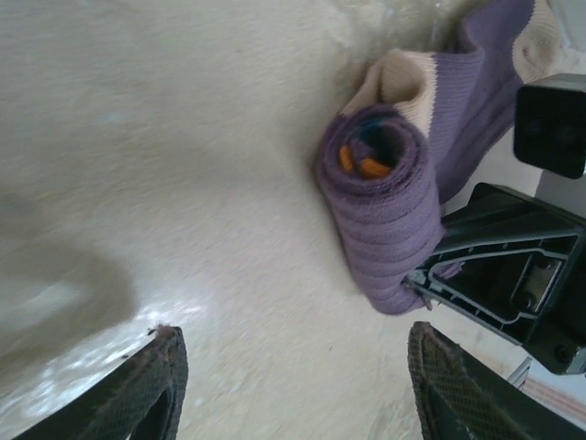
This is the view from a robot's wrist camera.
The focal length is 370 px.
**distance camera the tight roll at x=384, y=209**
Around 13.0 centimeters.

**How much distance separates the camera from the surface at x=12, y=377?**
Around 8.6 centimeters.

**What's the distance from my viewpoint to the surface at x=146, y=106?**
Around 9.1 centimeters.

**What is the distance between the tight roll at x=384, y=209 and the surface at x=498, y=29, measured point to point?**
Around 13.7 centimeters.

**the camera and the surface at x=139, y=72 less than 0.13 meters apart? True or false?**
True.

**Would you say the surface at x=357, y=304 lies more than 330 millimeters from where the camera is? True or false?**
False.

